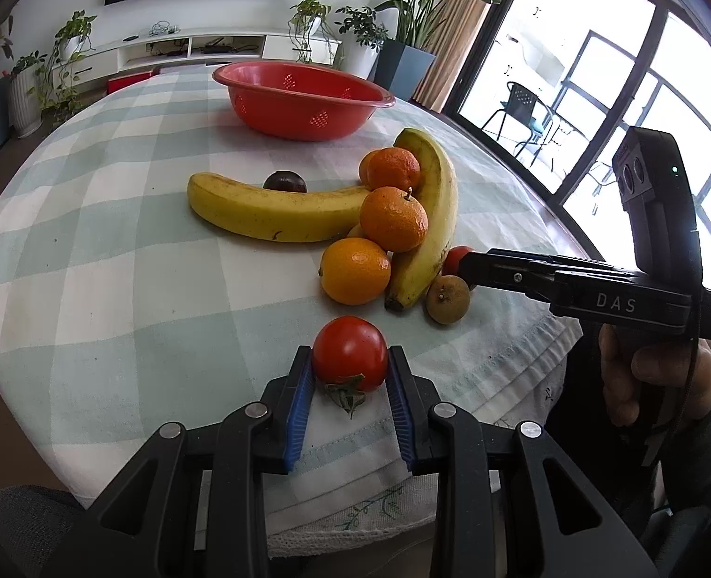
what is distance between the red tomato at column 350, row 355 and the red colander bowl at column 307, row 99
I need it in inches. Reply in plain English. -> The red colander bowl at column 307, row 99 lies at a distance from the red tomato at column 350, row 355 of about 7.6 in.
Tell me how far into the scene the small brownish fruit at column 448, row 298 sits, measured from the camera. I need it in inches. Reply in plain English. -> The small brownish fruit at column 448, row 298 appears at a camera distance of 6.3 in.
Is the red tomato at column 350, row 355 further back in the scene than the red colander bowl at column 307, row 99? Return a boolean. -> false
